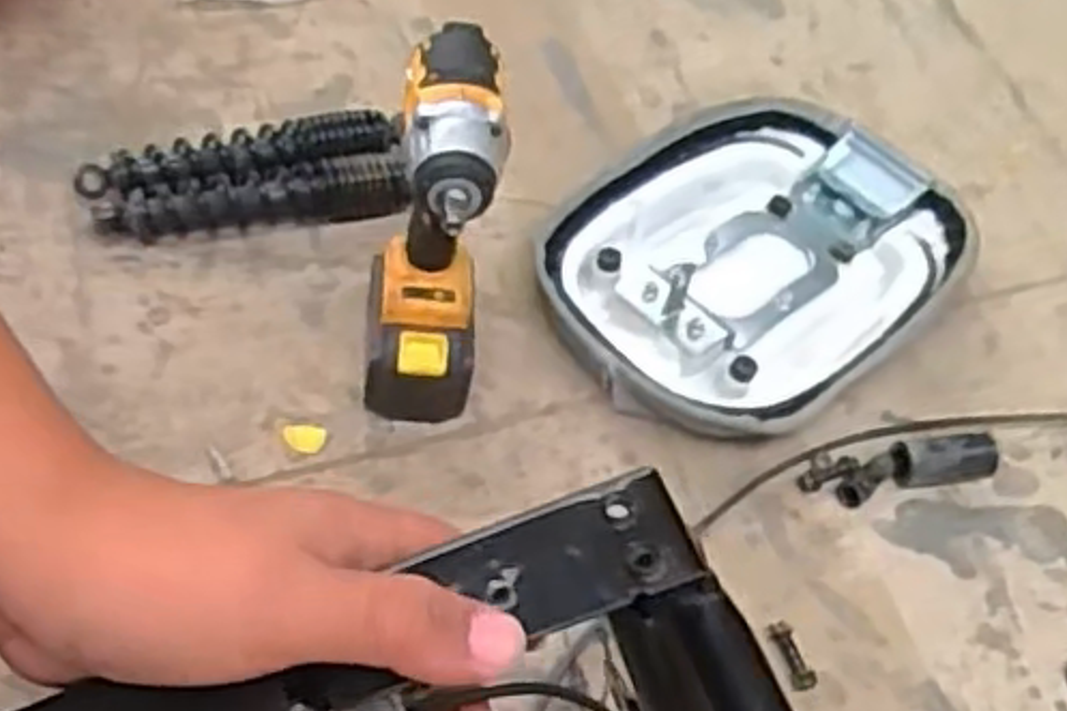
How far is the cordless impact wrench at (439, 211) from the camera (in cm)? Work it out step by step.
Edges: (469, 22), (407, 424)
Real size across the line of sight: about 27.5 cm
Size in pixels = sqrt((469 - 407)^2 + (424 - 22)^2) = 407 px
Focal length: about 1200 px
Distance = focal length * real size / size in pixels = 1200 * 27.5 / 407 = 81.1 cm
